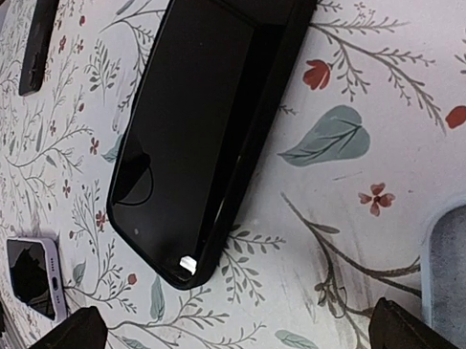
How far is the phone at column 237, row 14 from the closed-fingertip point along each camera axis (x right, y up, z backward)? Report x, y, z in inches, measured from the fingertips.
(0.0, 4.4, -1.2)

